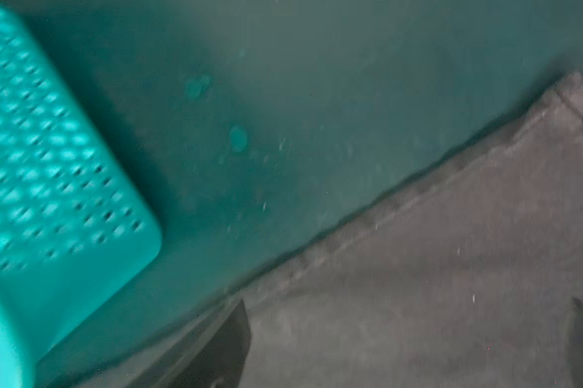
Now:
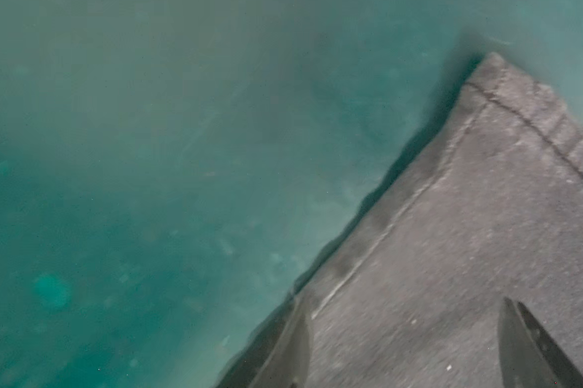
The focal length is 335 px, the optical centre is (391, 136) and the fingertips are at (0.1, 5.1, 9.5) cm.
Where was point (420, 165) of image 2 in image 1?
[498, 135]
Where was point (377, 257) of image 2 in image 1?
[448, 190]
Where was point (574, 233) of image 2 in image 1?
out of view
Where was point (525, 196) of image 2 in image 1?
[571, 185]
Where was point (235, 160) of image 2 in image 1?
[376, 93]
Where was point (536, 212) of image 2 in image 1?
[575, 202]
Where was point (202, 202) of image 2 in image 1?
[345, 113]
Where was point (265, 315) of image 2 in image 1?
[356, 207]
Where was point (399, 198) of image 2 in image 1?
[478, 152]
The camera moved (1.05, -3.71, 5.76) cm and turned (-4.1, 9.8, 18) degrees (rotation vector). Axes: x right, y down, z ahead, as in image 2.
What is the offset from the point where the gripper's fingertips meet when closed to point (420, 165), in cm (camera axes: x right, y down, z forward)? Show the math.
Match in image 1: (498, 135)
Lens distortion: small
Corrected for the turn = (498, 135) rotated by (4.1, -9.8, -18) degrees = (430, 89)
Parallax in y = 89 - 165 = -76 px
Pixels from centre = 89 - 136 = -47 px
Depth = (focal length * move down - pixels from centre * move ahead) / parallax = (335 * (-3.71) - (-47) * 5.76) / (-76) = (-1242.85 - (-270.72)) / (-76) = -972.13 / (-76) = 12.8 cm
Right of the camera = (x - centre x) * depth / focal length = (420 - 391) * 12.8 / 335 = 1.1 cm
Down from the camera = (y - centre y) * depth / focal length = (165 - 136) * 12.8 / 335 = 1.1 cm
From the fingertips = (right, down, depth) - fingertips = (1.1, 1.1, 12.8) - (0.1, 5.1, 9.5) = (1.0, -4.0, 3.3) cm
Is that point where the fingertips would close? no
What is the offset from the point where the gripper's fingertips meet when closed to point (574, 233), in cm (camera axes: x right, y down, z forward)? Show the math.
Match in image 1: out of view, so can't triangulate
Estimated depth: about 14.2 cm
Right of the camera: about 7.7 cm
Down from the camera: about 3.8 cm
From the fingertips = (right, down, depth) - fingertips = (7.7, 3.8, 14.2) - (0.1, 5.1, 9.5) = (7.6, -1.3, 4.7) cm
Is that point where the fingertips would close? no
